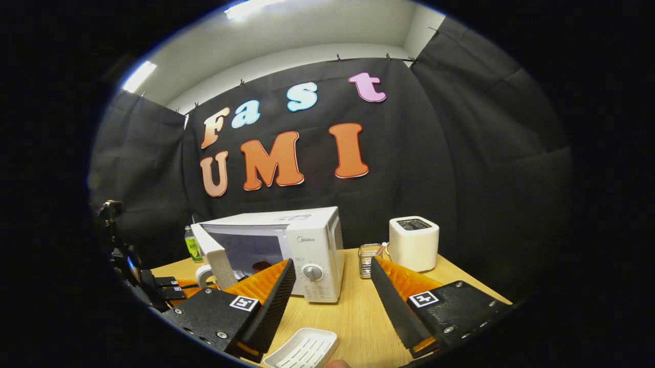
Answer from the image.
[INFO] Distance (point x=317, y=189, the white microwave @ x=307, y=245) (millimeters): 469
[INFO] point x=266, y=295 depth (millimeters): 83
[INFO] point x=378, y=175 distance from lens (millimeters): 718
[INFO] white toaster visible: yes
